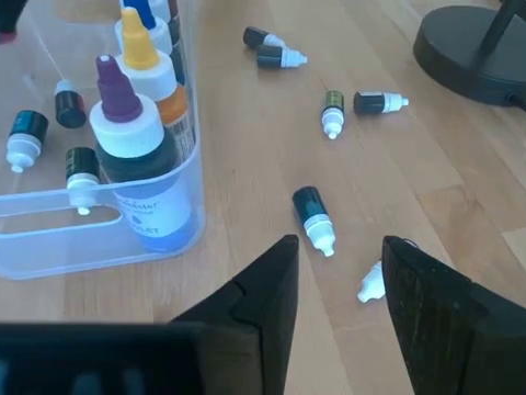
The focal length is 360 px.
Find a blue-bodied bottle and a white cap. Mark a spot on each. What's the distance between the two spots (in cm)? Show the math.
Blue-bodied bottle: at (311, 212), depth ≈ 23.0 cm
White cap: at (372, 282), depth ≈ 20.8 cm
Difference across the image ≈ 5.3 cm
Depth difference = 23.0 − 20.8 = 2.2 cm
Total distance = √(difference across the image² + depth difference²) = √(5.3² + 2.2²) = 5.7 cm
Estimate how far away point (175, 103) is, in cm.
18.1
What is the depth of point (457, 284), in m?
0.07
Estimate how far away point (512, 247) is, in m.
0.25
